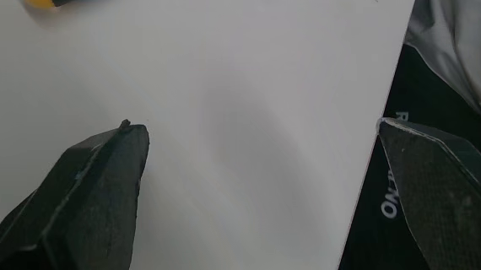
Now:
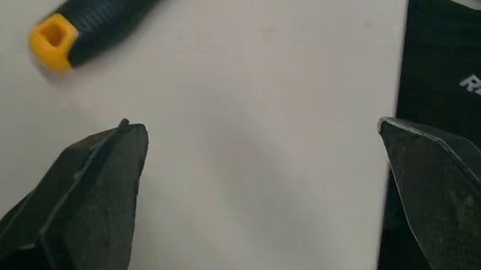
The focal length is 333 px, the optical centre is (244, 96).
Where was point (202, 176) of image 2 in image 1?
[177, 131]
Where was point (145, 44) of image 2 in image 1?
out of view
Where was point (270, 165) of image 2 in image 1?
[250, 128]
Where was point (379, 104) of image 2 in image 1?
[376, 79]
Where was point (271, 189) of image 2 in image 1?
[248, 152]
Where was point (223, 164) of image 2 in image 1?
[200, 121]
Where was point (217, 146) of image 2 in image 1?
[196, 102]
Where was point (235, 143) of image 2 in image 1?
[216, 102]
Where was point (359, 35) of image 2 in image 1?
[366, 5]
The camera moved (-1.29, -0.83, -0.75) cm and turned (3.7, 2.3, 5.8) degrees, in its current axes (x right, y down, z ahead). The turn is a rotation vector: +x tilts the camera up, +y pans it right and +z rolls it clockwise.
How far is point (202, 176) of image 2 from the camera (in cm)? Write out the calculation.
Same point in image 1: (177, 131)
Lens distortion: small
Without the rotation = (177, 131) rotated by (-3.7, -2.3, -5.8) degrees = (167, 161)
Disparity in x = 167 - 202 = -35 px
Pixels from centre = 167 - 244 = -77 px
Depth = (focal length × move right - pixels from centre × move ahead) / disparity = (333 × (-1.29) - (-77) × (-0.75)) / (-35) = (-429.57 - 57.75) / (-35) = -487.32 / (-35) = 13.9 cm
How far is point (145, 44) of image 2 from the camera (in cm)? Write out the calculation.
Same point in image 1: out of view, so can't triangulate
Depth ≈ 15.7 cm
